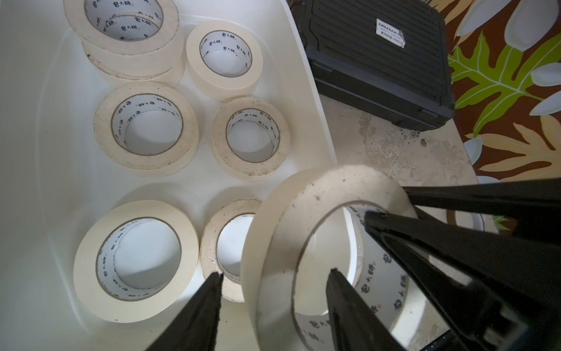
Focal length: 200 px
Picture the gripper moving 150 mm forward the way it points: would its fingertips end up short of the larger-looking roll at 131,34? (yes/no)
yes
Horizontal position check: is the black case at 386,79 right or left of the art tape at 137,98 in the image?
right
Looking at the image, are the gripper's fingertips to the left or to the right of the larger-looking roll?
right
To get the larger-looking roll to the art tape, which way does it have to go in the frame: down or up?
down
